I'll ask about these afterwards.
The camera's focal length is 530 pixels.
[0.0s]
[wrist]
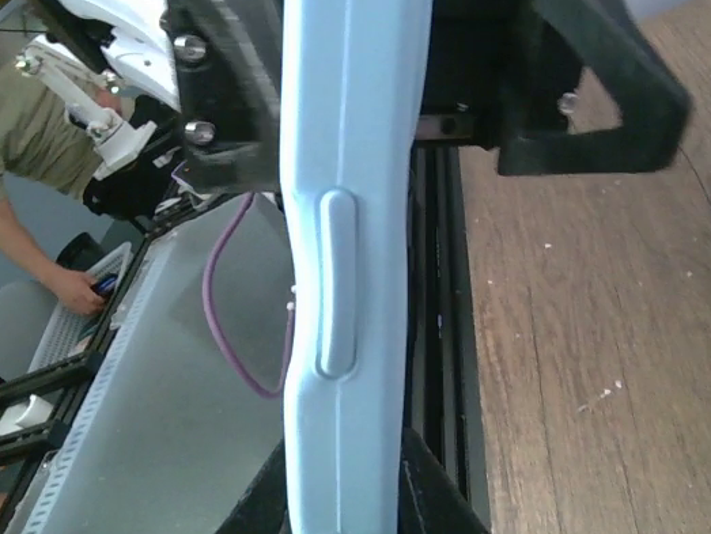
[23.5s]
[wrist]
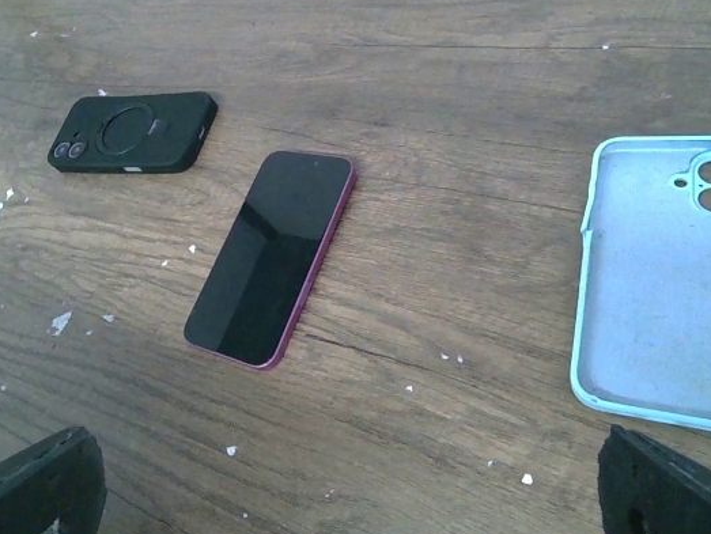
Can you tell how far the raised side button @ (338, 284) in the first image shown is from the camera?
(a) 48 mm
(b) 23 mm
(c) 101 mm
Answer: (a) 48 mm
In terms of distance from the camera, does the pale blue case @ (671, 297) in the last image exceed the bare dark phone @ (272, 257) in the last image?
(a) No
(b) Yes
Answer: (a) No
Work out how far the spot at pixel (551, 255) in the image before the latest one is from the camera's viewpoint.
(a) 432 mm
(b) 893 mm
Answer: (a) 432 mm
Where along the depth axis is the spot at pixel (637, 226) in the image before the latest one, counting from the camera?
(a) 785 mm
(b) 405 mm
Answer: (b) 405 mm
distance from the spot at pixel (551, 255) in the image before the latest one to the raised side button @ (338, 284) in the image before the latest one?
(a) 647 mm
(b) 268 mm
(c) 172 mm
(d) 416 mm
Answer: (d) 416 mm
